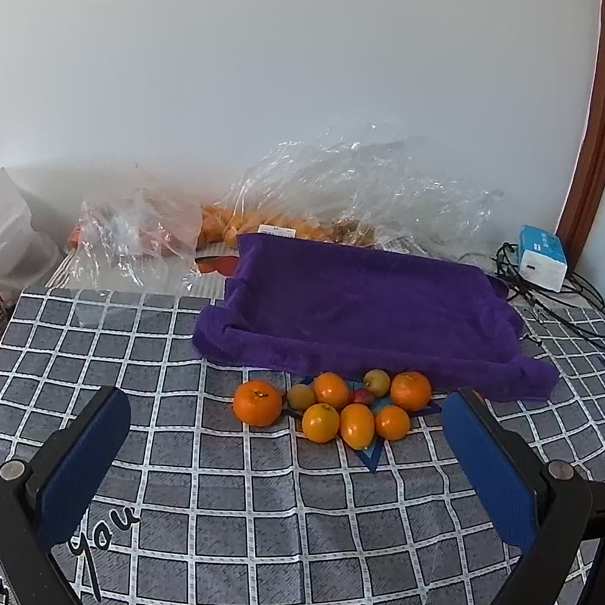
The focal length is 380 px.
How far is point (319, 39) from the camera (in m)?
0.486
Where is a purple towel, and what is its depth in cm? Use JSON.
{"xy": [304, 306], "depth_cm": 45.2}
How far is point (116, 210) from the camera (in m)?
0.474
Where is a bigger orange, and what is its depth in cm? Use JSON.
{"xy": [257, 402], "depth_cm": 30.1}
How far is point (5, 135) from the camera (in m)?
0.521
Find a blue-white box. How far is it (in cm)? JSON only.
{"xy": [541, 251], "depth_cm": 53.3}
